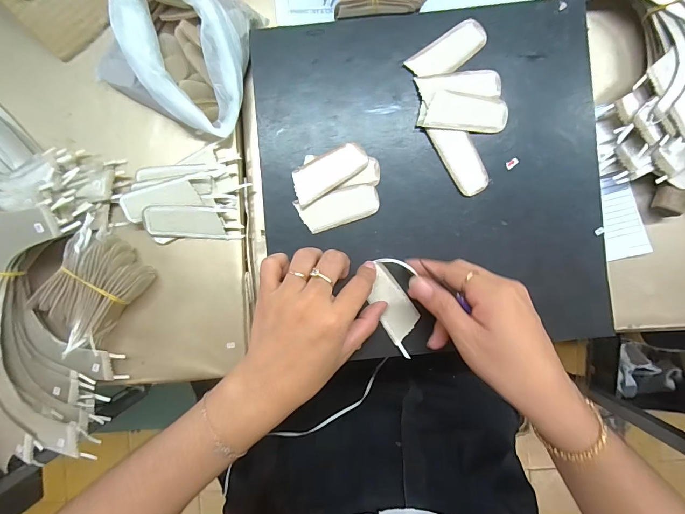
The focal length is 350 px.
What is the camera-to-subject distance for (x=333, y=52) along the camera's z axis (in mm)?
315

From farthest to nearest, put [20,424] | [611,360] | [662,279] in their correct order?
[611,360]
[662,279]
[20,424]

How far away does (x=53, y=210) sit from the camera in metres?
0.30

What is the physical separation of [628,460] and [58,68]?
564mm

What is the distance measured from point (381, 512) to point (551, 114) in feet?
1.28

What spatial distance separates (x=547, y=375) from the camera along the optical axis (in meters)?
0.23

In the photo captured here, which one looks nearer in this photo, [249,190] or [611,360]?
[249,190]

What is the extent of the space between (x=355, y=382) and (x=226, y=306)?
0.723 feet

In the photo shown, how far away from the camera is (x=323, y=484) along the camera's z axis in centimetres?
34.3

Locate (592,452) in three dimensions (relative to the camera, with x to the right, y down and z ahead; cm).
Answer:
(16.2, 12.7, 22.9)

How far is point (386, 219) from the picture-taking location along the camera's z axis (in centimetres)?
31.7

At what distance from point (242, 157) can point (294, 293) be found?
0.519ft

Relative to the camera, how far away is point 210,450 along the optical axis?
25.1 cm

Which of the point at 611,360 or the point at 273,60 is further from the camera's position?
the point at 611,360

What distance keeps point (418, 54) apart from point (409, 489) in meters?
0.40

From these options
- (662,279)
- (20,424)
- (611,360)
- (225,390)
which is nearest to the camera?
(225,390)

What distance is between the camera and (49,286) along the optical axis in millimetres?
300

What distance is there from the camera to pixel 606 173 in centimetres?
32.3

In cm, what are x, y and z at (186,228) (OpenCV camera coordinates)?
(-14.4, -2.6, 32.4)

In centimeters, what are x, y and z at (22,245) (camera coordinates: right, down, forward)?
(-26.8, -1.0, 29.6)

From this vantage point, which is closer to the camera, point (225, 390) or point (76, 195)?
point (225, 390)

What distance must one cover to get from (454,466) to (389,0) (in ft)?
1.45

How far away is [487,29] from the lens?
312 millimetres
